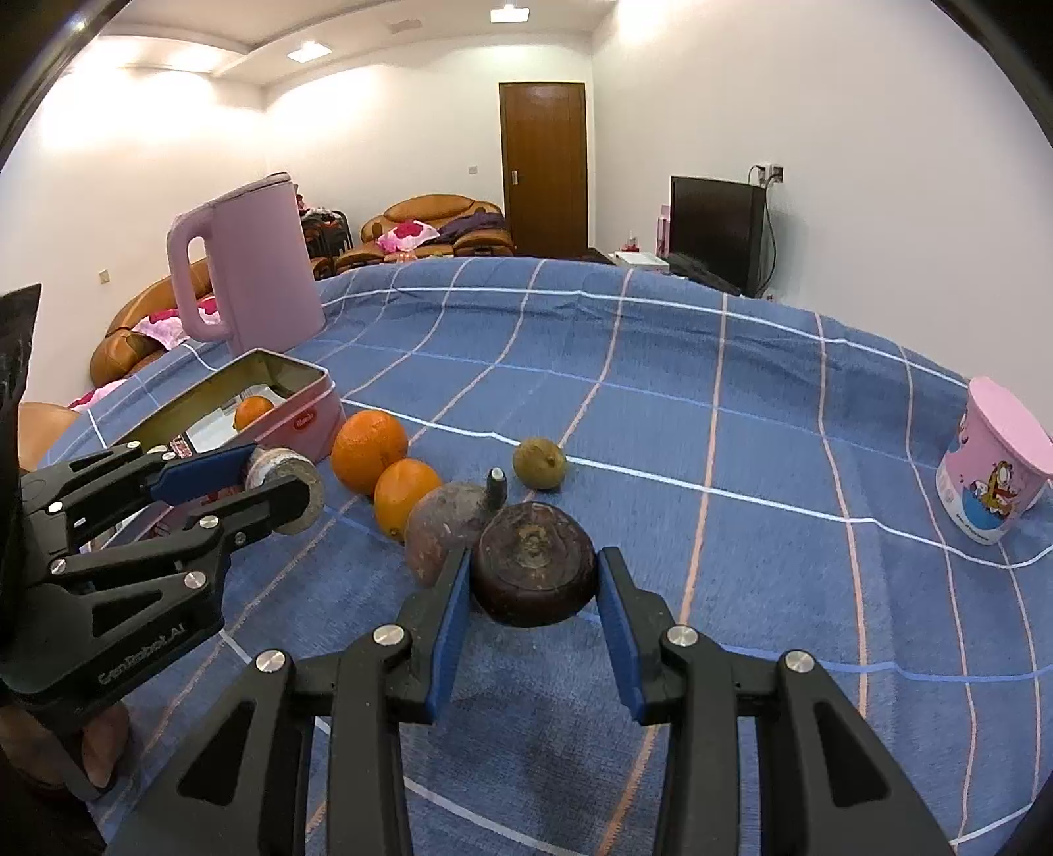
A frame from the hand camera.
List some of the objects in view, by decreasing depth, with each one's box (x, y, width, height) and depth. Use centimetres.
brown wooden door: [500, 83, 88, 175], 326.2 cm
brown leather sofa: [335, 194, 180, 79], 324.8 cm
pink floral pillow: [377, 221, 62, 33], 297.6 cm
black television: [669, 176, 97, 121], 135.9 cm
pink plastic pitcher: [167, 173, 157, 183], 36.6 cm
orange fruit: [233, 396, 41, 35], 24.5 cm
pink rectangular tin box: [95, 349, 249, 197], 22.2 cm
small green fruit: [513, 437, 54, 54], 20.3 cm
orange fruit: [330, 410, 78, 86], 19.2 cm
orange fruit: [374, 458, 68, 83], 18.0 cm
purple brown round fruit: [405, 468, 102, 119], 14.3 cm
purple brown round fruit: [471, 502, 127, 125], 10.9 cm

